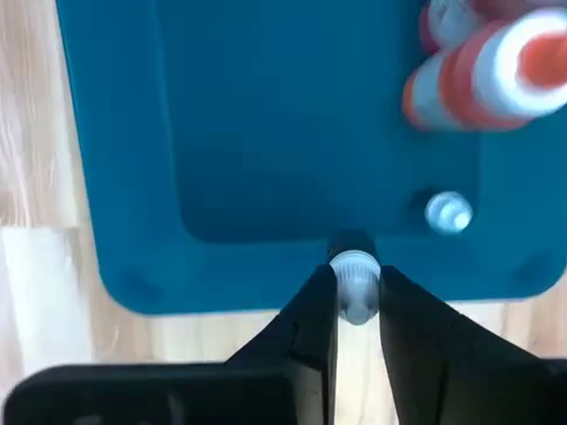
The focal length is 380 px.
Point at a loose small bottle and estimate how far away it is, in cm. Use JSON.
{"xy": [449, 213], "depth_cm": 17.4}
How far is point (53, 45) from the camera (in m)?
0.195
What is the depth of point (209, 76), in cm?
19.9
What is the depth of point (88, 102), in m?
0.141
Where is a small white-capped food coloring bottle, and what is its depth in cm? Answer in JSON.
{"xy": [352, 283], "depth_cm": 9.9}
